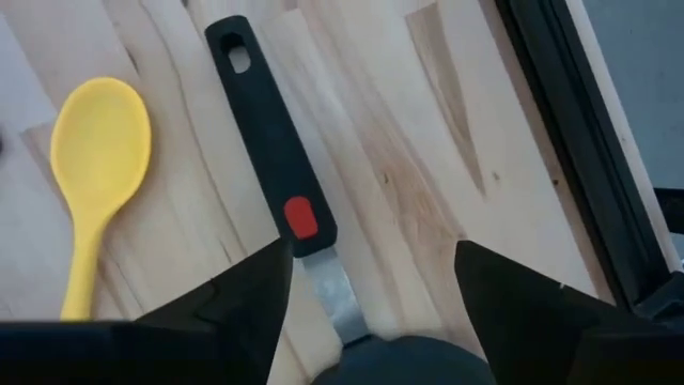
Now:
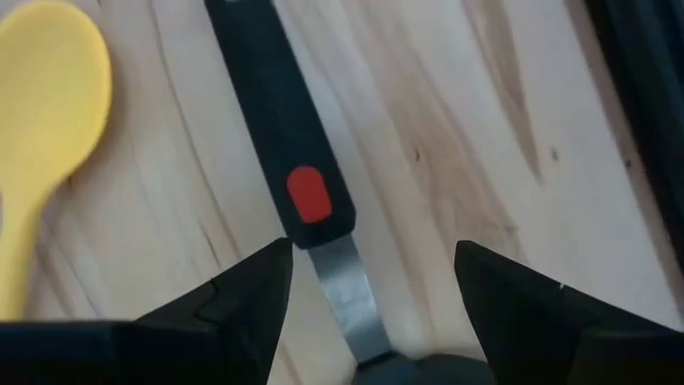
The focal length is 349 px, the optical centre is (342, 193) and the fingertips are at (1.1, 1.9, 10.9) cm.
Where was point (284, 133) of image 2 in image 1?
[280, 169]
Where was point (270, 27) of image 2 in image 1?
[267, 87]
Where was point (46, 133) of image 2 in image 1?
[103, 176]
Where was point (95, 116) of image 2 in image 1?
[139, 162]
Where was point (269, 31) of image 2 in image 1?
[266, 90]
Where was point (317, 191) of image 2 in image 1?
[307, 216]
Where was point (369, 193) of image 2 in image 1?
[348, 210]
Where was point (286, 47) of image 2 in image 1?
[280, 102]
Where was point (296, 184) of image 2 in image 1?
[291, 210]
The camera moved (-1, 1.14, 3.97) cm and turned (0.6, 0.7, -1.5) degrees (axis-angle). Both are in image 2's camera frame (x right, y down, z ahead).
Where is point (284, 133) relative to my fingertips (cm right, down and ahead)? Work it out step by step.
Match in image 1: (280, 169)
Lens distortion: small
With the camera's turn undone = (280, 169) rotated by (-0.6, -0.7, 1.5) degrees = (276, 171)
Disparity in y = 171 - 133 = 38 px
Pixels from centre = 171 - 193 = -22 px
Depth = (focal length * move down - pixels from centre * move ahead) / disparity = (349 * 1.14 - (-22) * 3.97) / 38 = (397.86 - (-87.34)) / 38 = 485.2 / 38 = 12.8 cm
Right of the camera = (x - centre x) * depth / focal length = (284 - 342) * 12.8 / 349 = -2.1 cm
Down from the camera = (y - centre y) * depth / focal length = (133 - 193) * 12.8 / 349 = -2.2 cm
Offset = (right, down, depth) - fingertips = (-2.1, -2.2, 12.8) - (1.1, 1.9, 10.9) = (-3.2, -4.1, 1.9) cm
Would the fingertips close on that exact spot? no
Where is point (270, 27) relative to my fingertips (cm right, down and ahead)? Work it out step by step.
Match in image 1: (267, 87)
Lens distortion: small
With the camera's turn undone = (267, 87) rotated by (-0.6, -0.7, 1.5) degrees = (266, 89)
Disparity in y = 89 - 27 = 62 px
Pixels from centre = 89 - 193 = -104 px
Depth = (focal length * move down - pixels from centre * move ahead) / disparity = (349 * 1.14 - (-104) * 3.97) / 62 = (397.86 - (-412.88)) / 62 = 810.74 / 62 = 13.1 cm
Right of the camera = (x - centre x) * depth / focal length = (270 - 342) * 13.1 / 349 = -2.7 cm
Down from the camera = (y - centre y) * depth / focal length = (27 - 193) * 13.1 / 349 = -6.2 cm
Offset = (right, down, depth) - fingertips = (-2.7, -6.2, 13.1) - (1.1, 1.9, 10.9) = (-3.8, -8.1, 2.2) cm
Would the fingertips close on that exact spot? no
